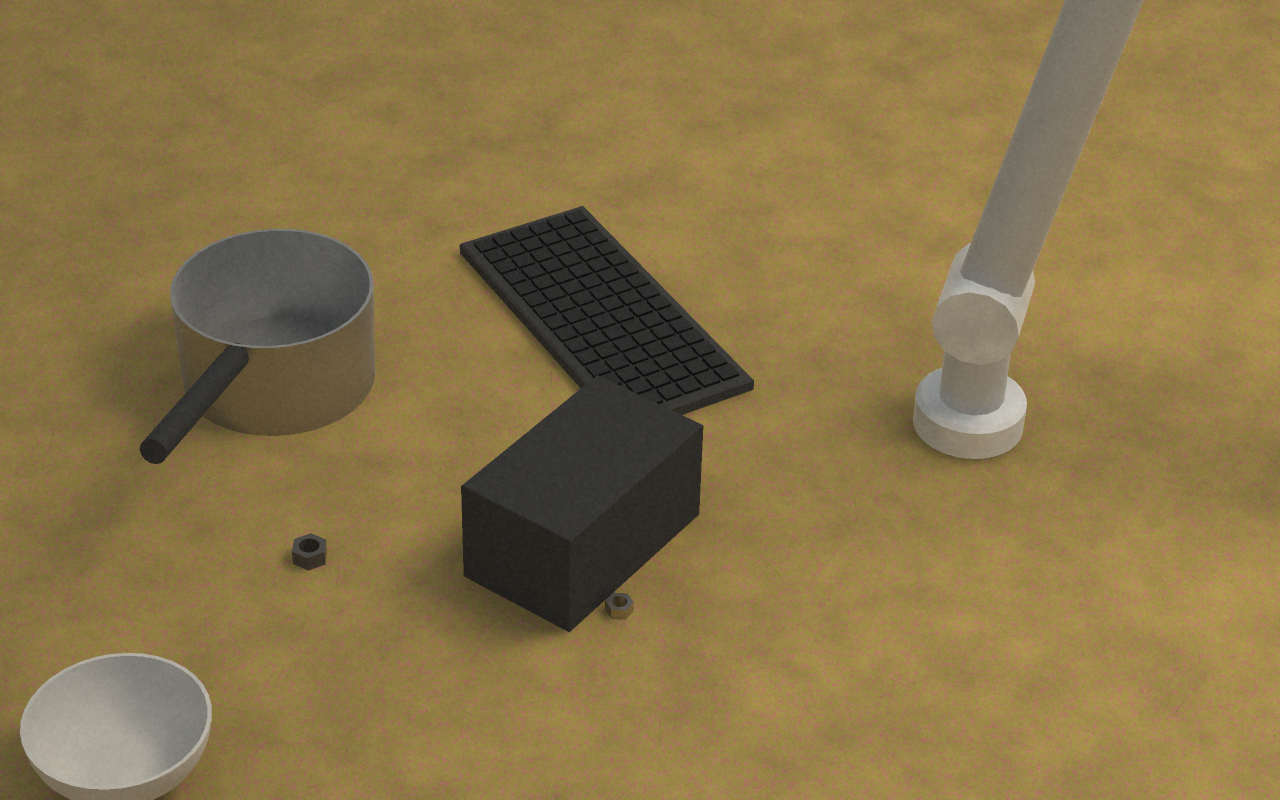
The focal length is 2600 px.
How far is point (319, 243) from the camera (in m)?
2.25
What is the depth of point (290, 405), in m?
2.16
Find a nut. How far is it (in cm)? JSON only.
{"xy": [619, 601], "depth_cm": 202.6}
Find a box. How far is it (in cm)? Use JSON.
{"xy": [581, 502], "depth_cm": 197.8}
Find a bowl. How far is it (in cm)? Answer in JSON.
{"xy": [117, 727], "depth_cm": 190.7}
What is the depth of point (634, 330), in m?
2.28
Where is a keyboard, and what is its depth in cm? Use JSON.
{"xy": [604, 312], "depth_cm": 230.0}
